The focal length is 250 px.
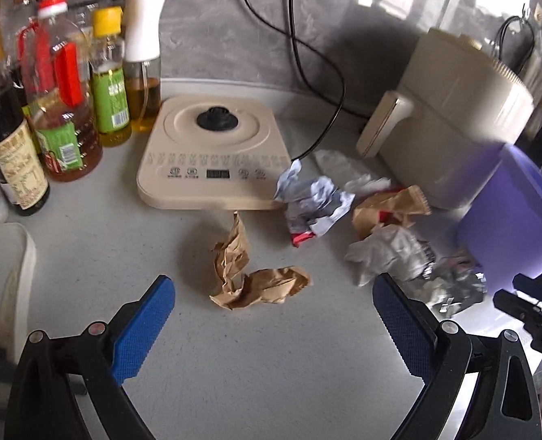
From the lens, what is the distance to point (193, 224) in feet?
0.772

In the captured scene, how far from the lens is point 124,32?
203mm

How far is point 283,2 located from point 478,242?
44.0 cm

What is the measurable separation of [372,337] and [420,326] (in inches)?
6.05

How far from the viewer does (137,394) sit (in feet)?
0.421

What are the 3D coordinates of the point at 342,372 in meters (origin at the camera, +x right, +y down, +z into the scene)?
(0.058, 0.127, 0.173)

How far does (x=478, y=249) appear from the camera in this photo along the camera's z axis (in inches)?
9.85

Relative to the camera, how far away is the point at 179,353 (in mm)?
159

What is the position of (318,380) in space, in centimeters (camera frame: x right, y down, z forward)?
(3.7, 12.8, 16.6)

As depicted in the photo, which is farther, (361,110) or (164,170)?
(361,110)

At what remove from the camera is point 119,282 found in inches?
7.08

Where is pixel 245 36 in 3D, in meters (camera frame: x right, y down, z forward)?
(-0.040, -0.275, 0.300)

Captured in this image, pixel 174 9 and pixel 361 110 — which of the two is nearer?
pixel 174 9

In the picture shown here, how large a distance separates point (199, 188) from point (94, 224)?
0.118 meters

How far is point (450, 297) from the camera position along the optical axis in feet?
0.651

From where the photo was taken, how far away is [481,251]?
246 mm

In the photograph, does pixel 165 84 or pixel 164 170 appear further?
pixel 165 84

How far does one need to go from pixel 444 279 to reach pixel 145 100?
42.5 cm

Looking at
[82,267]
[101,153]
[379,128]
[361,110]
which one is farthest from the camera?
[361,110]

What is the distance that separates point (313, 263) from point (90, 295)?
20.8 cm

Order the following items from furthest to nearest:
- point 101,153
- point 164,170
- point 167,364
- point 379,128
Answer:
point 379,128, point 101,153, point 164,170, point 167,364

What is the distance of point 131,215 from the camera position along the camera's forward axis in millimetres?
224

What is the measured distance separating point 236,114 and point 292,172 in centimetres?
16.1
